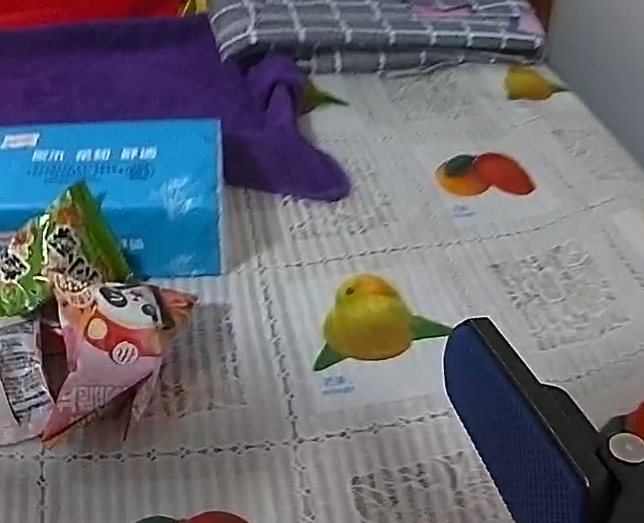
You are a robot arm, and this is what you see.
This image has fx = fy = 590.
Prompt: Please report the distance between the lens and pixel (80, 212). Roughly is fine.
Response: around 0.30 meters

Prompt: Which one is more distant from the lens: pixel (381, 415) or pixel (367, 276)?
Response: pixel (367, 276)

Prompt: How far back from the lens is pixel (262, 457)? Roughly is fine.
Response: around 0.28 meters

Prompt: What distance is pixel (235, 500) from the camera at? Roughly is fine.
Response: around 0.26 meters

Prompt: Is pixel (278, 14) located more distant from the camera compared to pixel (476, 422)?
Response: yes

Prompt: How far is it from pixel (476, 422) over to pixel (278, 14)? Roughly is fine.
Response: around 0.46 meters

